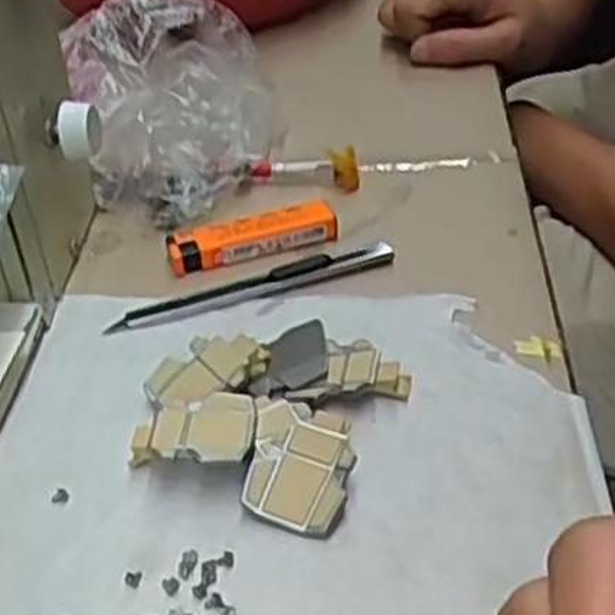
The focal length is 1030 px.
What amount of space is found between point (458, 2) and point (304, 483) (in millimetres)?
394

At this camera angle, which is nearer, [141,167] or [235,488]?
[235,488]

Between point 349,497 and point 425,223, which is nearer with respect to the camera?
point 349,497

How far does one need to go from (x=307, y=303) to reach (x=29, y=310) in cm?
11.8

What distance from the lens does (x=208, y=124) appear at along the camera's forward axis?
50.2 cm

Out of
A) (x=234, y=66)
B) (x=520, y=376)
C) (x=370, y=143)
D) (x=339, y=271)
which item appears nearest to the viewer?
(x=520, y=376)

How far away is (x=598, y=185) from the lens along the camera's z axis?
608 millimetres

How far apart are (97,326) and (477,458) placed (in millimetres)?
179

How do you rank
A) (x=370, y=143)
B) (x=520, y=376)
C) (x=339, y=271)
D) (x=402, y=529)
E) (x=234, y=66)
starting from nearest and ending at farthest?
1. (x=402, y=529)
2. (x=520, y=376)
3. (x=339, y=271)
4. (x=234, y=66)
5. (x=370, y=143)

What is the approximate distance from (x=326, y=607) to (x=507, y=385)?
0.398 ft

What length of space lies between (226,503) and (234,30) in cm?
29.0

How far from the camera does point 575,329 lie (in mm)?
593

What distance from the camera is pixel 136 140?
49.5 cm

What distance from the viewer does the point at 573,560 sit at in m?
0.171

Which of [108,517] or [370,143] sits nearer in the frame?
[108,517]

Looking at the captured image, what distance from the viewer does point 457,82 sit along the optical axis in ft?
1.984

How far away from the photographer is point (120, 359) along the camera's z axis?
43.1cm

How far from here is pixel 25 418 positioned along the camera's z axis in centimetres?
40.5

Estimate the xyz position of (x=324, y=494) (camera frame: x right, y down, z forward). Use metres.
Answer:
(0.006, 0.063, 0.348)

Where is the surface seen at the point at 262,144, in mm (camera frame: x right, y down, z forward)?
(-25, -92, 584)

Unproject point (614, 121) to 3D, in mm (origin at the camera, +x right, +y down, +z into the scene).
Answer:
(220, -133, 752)

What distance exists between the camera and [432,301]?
0.440 m

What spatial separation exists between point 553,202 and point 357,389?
295mm
